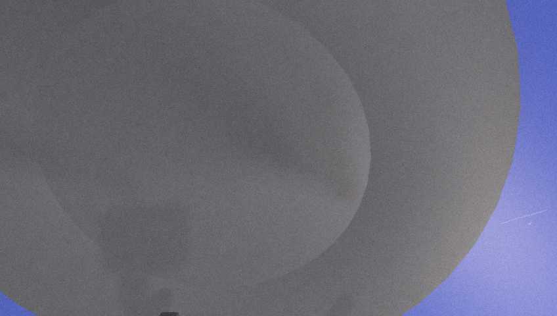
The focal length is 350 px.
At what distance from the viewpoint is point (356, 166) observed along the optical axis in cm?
15.8

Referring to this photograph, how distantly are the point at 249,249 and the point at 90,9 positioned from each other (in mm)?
127

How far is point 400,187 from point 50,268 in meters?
0.179

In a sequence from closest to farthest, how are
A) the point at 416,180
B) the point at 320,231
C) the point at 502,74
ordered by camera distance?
1. the point at 502,74
2. the point at 416,180
3. the point at 320,231

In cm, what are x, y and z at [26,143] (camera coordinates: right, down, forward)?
(-11.0, -0.6, 15.3)

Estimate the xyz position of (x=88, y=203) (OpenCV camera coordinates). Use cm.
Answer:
(-9.2, 2.2, 16.9)

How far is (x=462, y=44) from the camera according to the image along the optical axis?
124 mm

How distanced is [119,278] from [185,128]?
98mm

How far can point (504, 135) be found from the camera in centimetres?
13.8

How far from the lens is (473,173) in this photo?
0.148 metres

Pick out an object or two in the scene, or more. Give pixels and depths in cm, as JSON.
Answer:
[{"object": "plate", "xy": [248, 152], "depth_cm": 15.5}]

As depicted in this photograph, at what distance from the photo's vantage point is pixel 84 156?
15.7 cm

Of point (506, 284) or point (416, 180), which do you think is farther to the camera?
point (506, 284)

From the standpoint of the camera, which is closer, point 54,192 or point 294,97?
point 294,97

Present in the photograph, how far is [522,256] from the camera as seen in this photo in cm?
18.8

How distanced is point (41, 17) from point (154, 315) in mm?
157

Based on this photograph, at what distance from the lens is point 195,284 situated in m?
0.194

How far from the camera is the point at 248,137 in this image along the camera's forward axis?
152mm
